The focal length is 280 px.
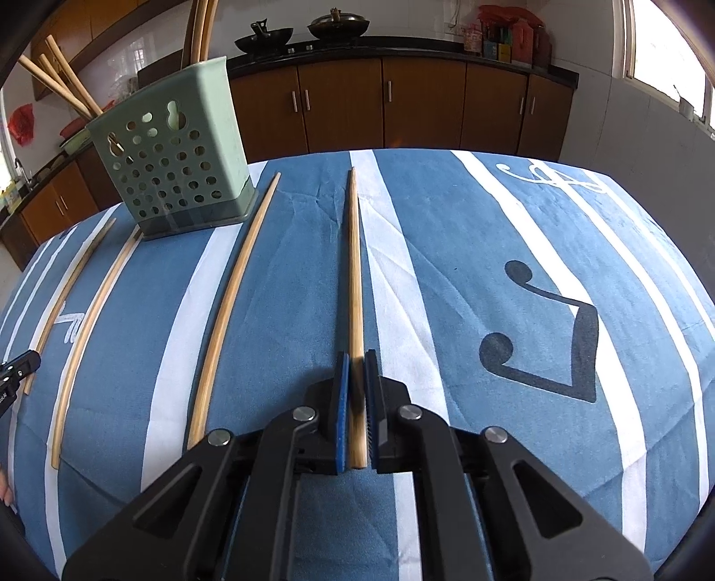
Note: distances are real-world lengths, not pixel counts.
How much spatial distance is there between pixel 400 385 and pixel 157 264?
0.720ft

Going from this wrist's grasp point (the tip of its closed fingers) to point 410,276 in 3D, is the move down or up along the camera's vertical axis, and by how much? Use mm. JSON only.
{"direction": "up", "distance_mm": 45}

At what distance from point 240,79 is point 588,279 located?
138.6 centimetres

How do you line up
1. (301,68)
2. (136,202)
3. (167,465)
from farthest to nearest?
(301,68)
(136,202)
(167,465)

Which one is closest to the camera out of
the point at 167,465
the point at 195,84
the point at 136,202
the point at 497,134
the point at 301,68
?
the point at 167,465

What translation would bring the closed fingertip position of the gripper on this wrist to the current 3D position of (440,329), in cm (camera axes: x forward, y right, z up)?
(1.4, 4.4, 1.5)

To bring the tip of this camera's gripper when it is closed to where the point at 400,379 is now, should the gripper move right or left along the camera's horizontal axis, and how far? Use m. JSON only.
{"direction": "right", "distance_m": 0.019}

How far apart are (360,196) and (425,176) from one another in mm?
78

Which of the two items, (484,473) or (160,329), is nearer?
(484,473)

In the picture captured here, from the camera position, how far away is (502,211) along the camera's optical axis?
219 mm

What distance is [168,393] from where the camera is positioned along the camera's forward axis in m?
0.121

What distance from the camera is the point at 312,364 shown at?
13.4cm

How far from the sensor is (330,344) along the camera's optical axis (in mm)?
141

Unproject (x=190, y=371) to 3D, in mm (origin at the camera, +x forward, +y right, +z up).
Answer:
(131, -94, -46)

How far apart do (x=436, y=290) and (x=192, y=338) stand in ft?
0.498

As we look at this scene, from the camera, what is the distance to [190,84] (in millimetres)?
119

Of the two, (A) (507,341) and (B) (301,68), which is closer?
(A) (507,341)

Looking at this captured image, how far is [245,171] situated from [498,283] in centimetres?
22.6

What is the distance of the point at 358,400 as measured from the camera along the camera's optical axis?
0.115m

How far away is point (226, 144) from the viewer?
0.580 ft

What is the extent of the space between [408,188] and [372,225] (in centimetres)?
6.8

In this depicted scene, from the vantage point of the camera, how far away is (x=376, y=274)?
172mm

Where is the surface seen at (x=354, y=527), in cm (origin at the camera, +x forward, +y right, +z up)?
(8.2, -0.1, -9.7)

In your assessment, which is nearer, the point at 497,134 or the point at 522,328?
the point at 522,328

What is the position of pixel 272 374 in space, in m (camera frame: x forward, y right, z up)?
(0.130, -0.043, -0.043)

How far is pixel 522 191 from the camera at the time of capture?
0.247 m

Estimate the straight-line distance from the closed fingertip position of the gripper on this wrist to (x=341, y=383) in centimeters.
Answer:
3.2
